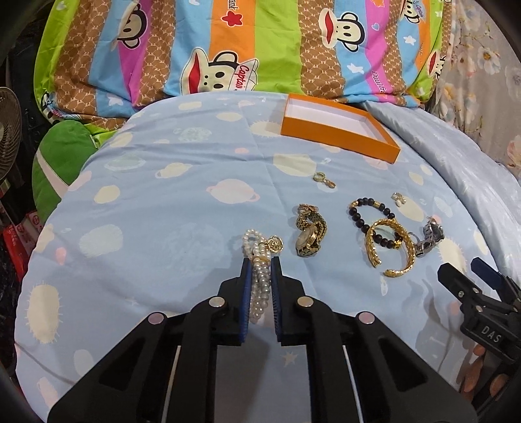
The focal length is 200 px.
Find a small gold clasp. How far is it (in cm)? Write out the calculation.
Pixel: (321, 178)
Edge pixels: (313, 174), (335, 184)
Apparent span = √((335 − 313)² + (184 − 174)²) = 24 px
Physical span ≈ 2.8 cm
Depth = focal length × physical span / apparent span = 200 × 2.8 / 24 = 23.3 cm
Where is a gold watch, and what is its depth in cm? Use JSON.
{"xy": [309, 236], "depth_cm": 15.3}
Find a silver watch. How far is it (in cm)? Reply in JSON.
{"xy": [430, 239], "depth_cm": 16.4}
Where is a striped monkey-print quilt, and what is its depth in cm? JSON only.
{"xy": [244, 49], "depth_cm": 43.4}
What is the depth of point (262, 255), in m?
0.145
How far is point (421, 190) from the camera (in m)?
0.244
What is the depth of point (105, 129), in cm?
40.1
